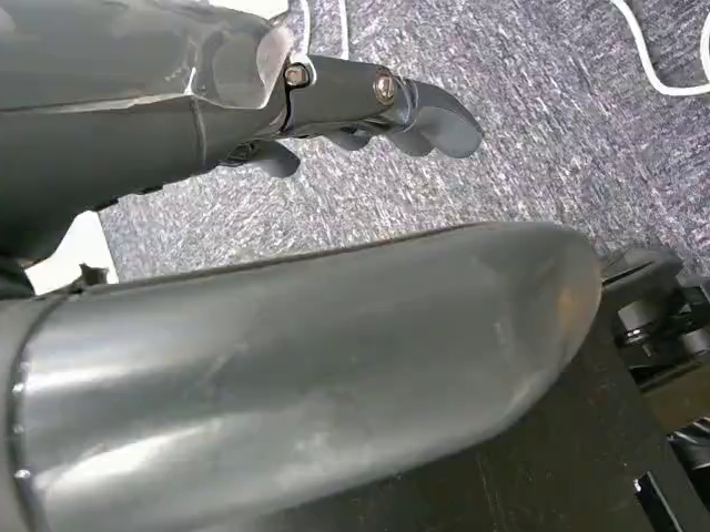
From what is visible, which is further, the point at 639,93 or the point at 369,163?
the point at 369,163

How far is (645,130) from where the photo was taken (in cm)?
48.3

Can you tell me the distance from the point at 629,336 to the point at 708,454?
4.8 centimetres

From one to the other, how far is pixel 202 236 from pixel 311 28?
1.300 feet

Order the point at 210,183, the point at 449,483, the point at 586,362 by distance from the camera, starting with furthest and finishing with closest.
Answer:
the point at 210,183
the point at 586,362
the point at 449,483

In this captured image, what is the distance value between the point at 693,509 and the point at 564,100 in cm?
48.6

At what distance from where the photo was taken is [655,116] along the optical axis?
47.7 centimetres

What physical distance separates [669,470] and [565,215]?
1.440 ft

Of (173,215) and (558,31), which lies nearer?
(558,31)

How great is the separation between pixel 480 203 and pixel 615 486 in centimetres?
48.1

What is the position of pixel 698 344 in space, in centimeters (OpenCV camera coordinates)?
(11.9, 2.7, 16.2)

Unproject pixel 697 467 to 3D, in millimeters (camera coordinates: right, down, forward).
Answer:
(127, 75, 173)

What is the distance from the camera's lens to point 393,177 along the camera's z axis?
63.6cm

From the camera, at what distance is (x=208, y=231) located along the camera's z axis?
0.847m

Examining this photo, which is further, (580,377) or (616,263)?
(616,263)

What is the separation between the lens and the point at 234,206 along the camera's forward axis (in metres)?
0.805

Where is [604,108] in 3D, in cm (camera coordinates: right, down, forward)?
(26.6, -16.9, 50.3)

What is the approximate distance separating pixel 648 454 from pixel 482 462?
0.191 ft

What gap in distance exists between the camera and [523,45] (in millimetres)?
545

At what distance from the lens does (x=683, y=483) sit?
13.5 cm

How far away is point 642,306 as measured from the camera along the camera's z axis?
7.03 inches

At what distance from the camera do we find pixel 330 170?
688 mm

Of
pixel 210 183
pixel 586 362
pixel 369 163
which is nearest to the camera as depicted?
pixel 586 362
